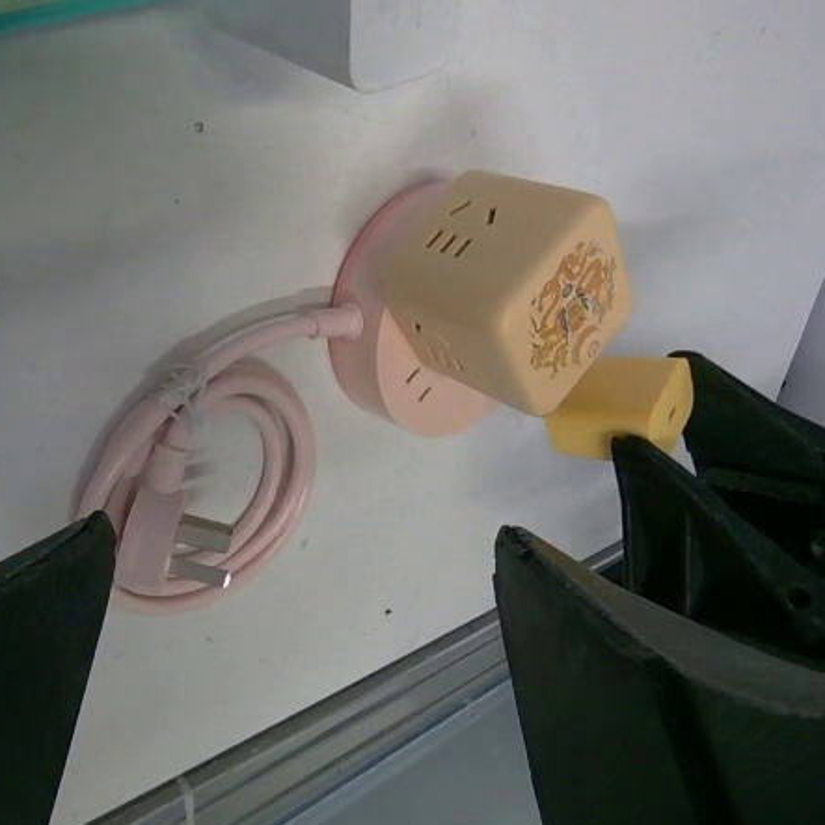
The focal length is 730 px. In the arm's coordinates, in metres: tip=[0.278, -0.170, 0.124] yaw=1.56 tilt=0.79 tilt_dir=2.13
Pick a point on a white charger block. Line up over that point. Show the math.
White charger block: at (373, 45)
Where the gripper would land: (77, 374)
Error right in the image ≈ 0.041 m
Error up in the image ≈ 0.089 m
Image right, in the arm's axes = (cos(yaw), sin(yaw)) = (cos(1.56), sin(1.56)) = (0.011, 1.000)
Image up, in the arm's axes = (-sin(yaw), cos(yaw)) = (-1.000, 0.011)
Move = error right × image right + error up × image up = 0.041 × (0.011, 1.000) + 0.089 × (-1.000, 0.011) = (-0.089, 0.042) m
Target = tip + move = (0.278, -0.170) + (-0.089, 0.042) = (0.189, -0.128) m
Distance to move = √((-0.089)² + 0.042²) = 0.098 m
Lined up before moving (within 0.02 m)? 0.098 ≥ 0.02, so no
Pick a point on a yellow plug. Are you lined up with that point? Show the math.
Yellow plug: at (628, 395)
Where the gripper would land: (77, 374)
Error right in the image ≈ 0.166 m
Error up in the image ≈ -0.020 m
Image right, in the arm's axes = (cos(yaw), sin(yaw)) = (cos(1.56), sin(1.56)) = (0.011, 1.000)
Image up, in the arm's axes = (-sin(yaw), cos(yaw)) = (-1.000, 0.011)
Move = error right × image right + error up × image up = 0.166 × (0.011, 1.000) + (-0.020) × (-1.000, 0.011) = (0.022, 0.166) m
Target = tip + move = (0.278, -0.170) + (0.022, 0.166) = (0.300, -0.004) m
Distance to move = √(0.022² + 0.166²) = 0.167 m
Lined up (within 0.02 m)? 0.167 ≥ 0.02, so no
